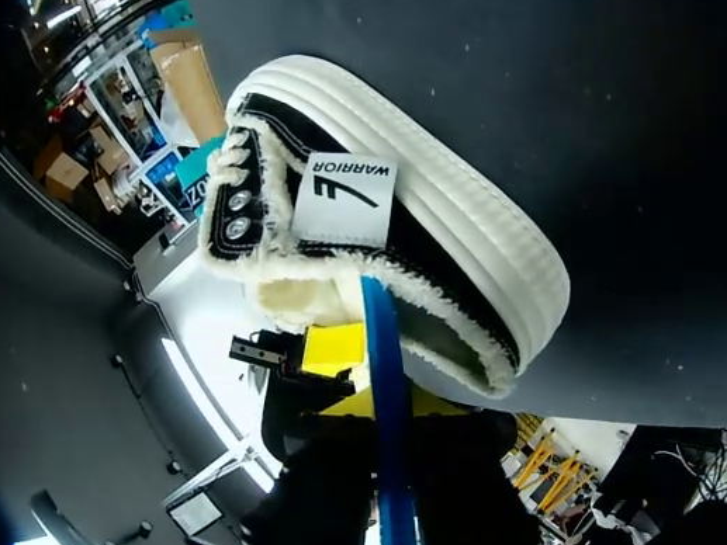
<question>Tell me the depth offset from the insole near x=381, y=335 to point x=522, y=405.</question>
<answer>10.3 cm</answer>
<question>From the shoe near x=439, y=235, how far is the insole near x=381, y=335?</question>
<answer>4.2 cm</answer>
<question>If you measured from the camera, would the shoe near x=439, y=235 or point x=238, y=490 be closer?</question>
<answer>The shoe near x=439, y=235</answer>
